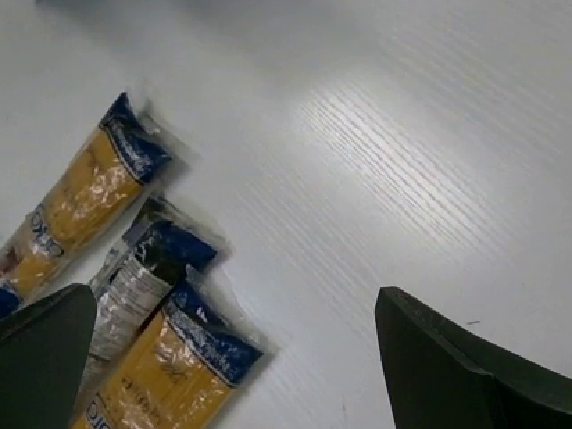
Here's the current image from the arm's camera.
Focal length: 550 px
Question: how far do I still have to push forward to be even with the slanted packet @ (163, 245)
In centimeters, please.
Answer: Roughly 16.3 centimeters.

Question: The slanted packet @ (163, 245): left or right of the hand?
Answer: Left.

